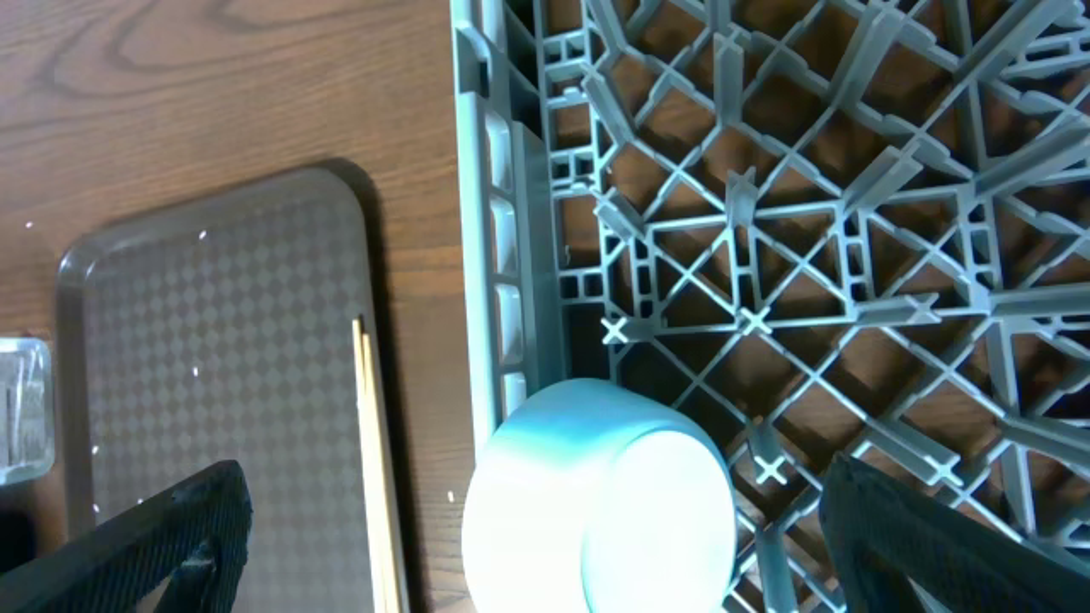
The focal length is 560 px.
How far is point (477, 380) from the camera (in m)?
0.226
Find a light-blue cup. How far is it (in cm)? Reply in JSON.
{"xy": [600, 528], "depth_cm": 18.9}
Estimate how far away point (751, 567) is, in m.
0.280
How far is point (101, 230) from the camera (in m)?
0.436
